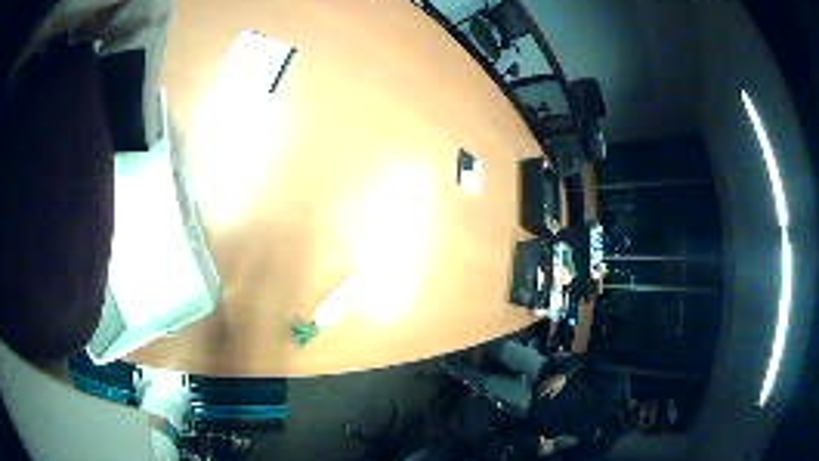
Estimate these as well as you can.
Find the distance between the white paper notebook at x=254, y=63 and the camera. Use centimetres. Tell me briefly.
Depth: 40.4 centimetres.

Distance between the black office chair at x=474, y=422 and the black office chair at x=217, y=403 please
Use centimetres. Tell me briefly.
~177.3 centimetres

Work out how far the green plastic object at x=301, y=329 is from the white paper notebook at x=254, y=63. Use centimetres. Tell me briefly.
I'd say 64.0 centimetres.

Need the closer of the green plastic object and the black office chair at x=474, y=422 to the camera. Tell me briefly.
The closer one is the green plastic object.

